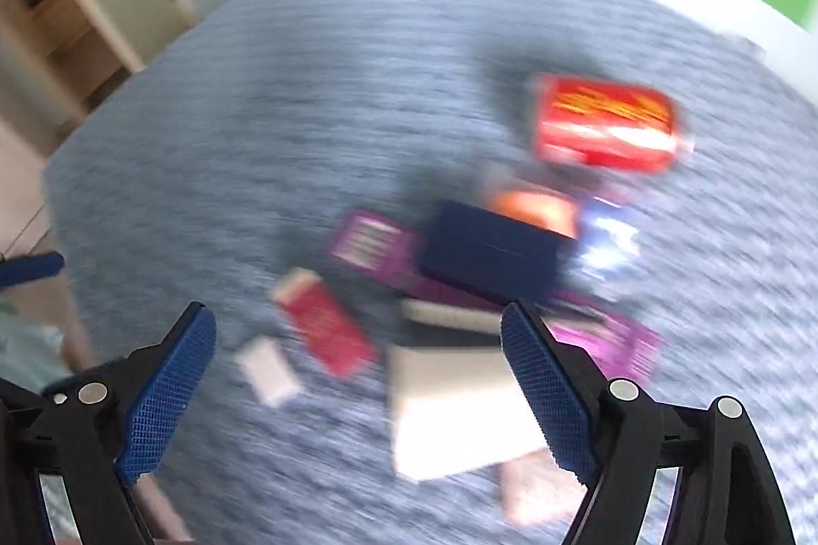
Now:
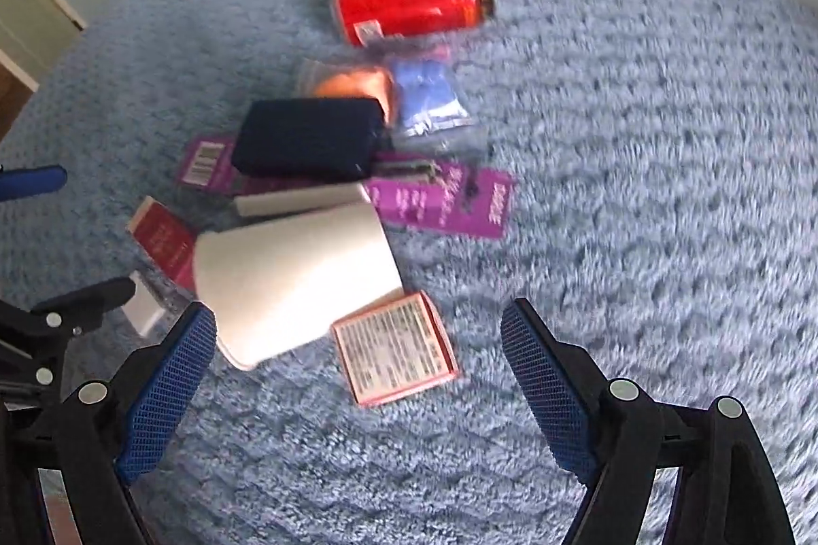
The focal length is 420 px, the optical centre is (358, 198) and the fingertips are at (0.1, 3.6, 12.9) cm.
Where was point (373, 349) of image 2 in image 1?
[534, 481]
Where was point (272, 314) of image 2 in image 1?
[445, 438]
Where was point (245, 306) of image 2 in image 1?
[426, 427]
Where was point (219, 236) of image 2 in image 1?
[424, 356]
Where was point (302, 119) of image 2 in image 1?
[488, 236]
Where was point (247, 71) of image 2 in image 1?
[414, 145]
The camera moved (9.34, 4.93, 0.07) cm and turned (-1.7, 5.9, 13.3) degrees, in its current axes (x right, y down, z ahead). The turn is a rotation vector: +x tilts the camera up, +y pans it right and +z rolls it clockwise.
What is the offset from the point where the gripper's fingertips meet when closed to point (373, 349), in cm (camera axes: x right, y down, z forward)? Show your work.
Match in image 1: (534, 481)
Lens distortion: too large to triangulate
Depth ≈ 17.0 cm
Right of the camera ≈ 0.7 cm
Down from the camera ≈ 6.4 cm
Offset = (right, down, depth) - fingertips = (0.7, 6.4, 17.0) - (0.1, 3.6, 12.9) = (0.6, 2.8, 4.1) cm
Between the fingers? no
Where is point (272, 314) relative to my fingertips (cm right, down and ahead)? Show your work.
Match in image 1: (445, 438)
Lens distortion: too large to triangulate
Depth ≈ 17.4 cm
Right of the camera ≈ -3.7 cm
Down from the camera ≈ 5.0 cm
Offset = (right, down, depth) - fingertips = (-3.7, 5.0, 17.4) - (0.1, 3.6, 12.9) = (-3.8, 1.4, 4.5) cm
Between the fingers? no
